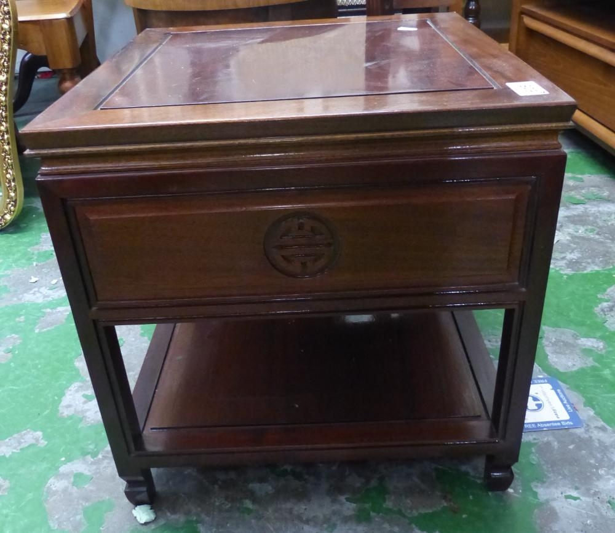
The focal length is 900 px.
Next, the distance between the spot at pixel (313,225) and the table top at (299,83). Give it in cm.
16.1

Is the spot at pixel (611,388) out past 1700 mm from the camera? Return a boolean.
false

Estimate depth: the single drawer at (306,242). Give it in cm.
89.9

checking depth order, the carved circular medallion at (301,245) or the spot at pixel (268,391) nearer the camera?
carved circular medallion at (301,245)

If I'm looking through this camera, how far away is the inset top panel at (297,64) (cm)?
103.1

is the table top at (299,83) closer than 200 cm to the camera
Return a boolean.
true

